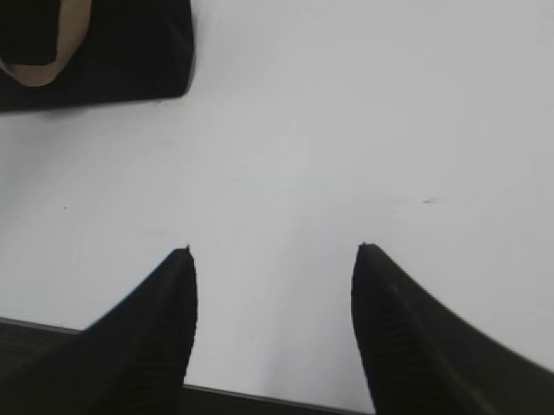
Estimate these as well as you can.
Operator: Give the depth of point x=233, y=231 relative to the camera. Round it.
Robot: ~38 centimetres
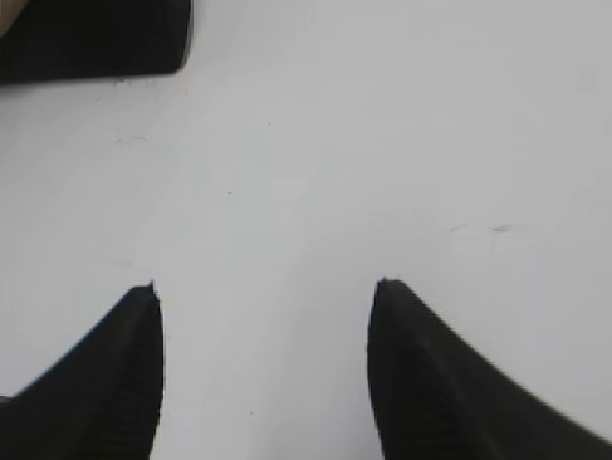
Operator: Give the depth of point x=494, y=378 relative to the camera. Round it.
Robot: ~9 centimetres
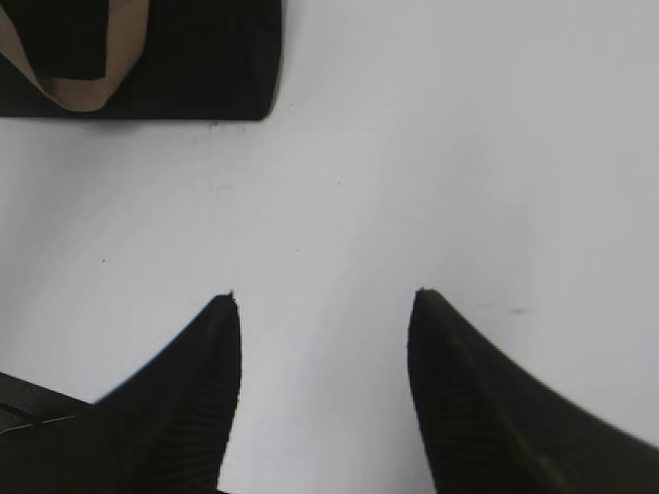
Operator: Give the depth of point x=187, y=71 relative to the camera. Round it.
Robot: ~39 centimetres
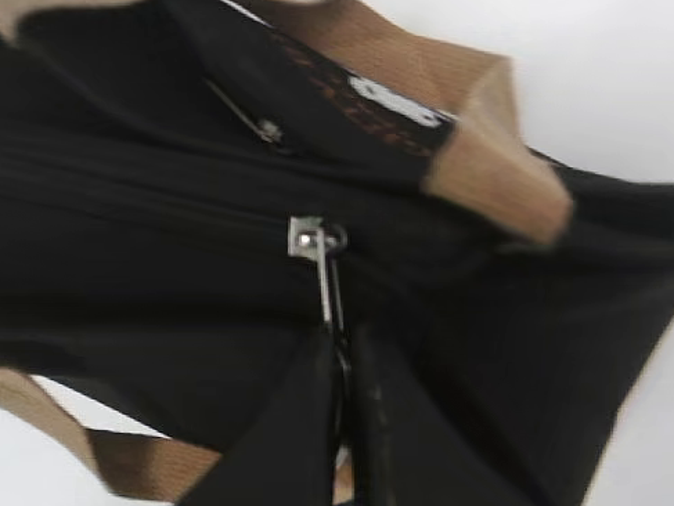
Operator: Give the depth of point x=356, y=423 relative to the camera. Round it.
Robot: ~10 centimetres
